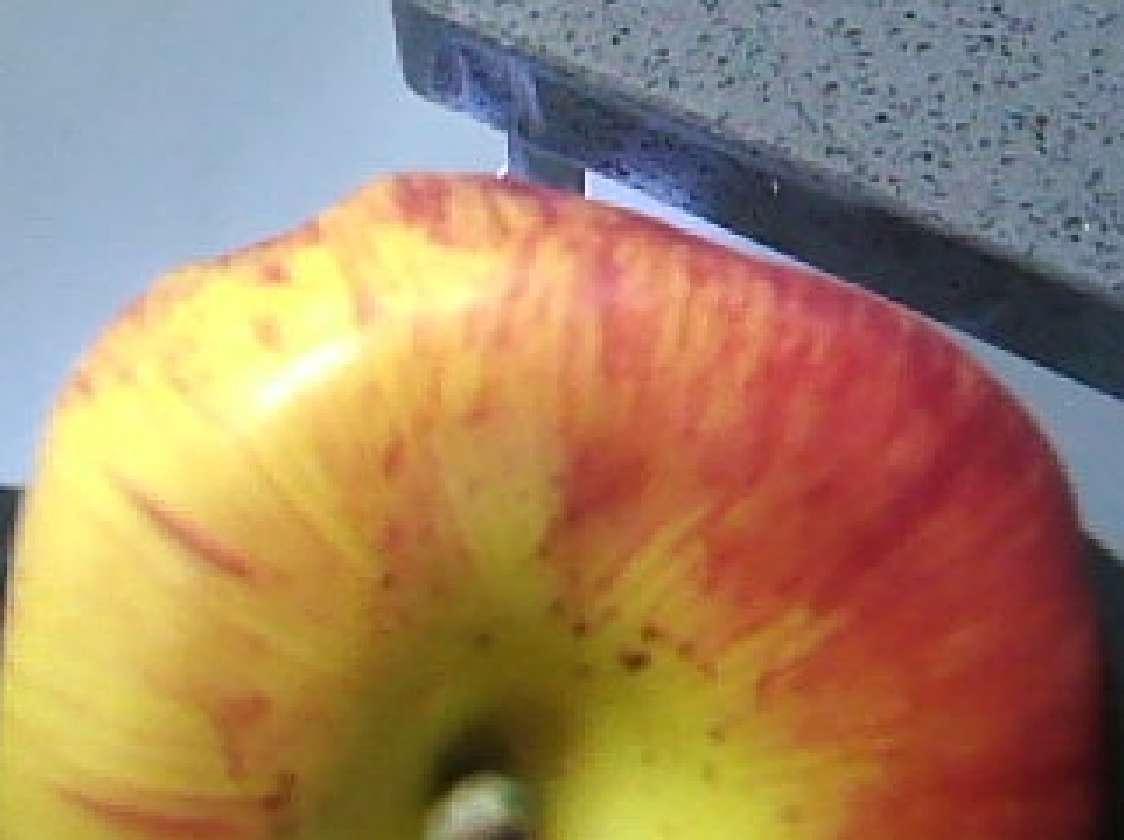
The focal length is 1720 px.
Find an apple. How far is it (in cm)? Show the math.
Pixel: (547, 628)
Endpoints: (5, 628), (1094, 628)
Size in the image = 1094 - 5 = 1089 px
Actual size ~ 5.8 cm
Depth = focal length * actual size / size in the image = 1720 * 5.8 / 1089 = 9.2 cm
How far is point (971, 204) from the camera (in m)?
0.299
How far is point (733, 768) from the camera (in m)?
0.091
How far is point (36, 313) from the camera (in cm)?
120.5
